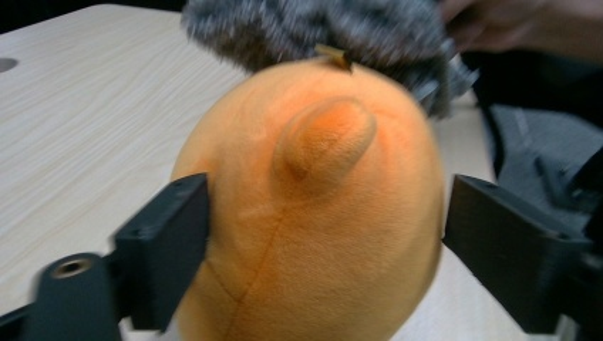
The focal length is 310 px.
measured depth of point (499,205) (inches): 3.0
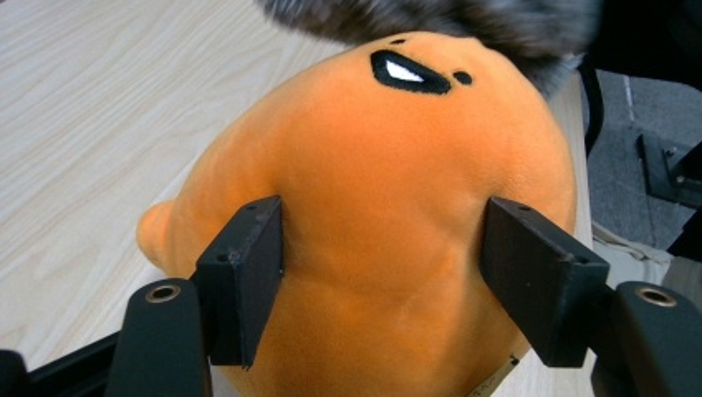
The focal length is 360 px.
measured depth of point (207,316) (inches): 2.5
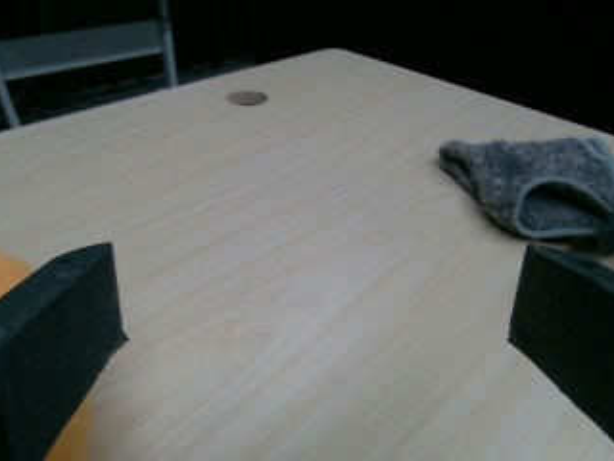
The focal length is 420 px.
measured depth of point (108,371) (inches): 8.2
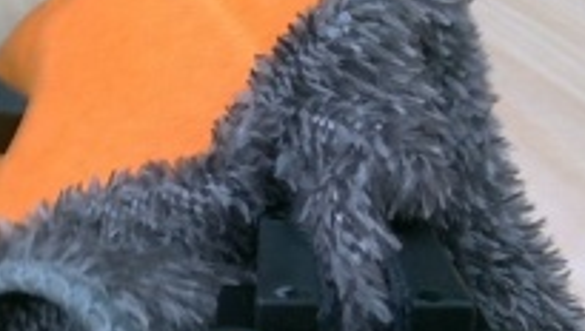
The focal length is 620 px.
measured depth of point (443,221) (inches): 3.7
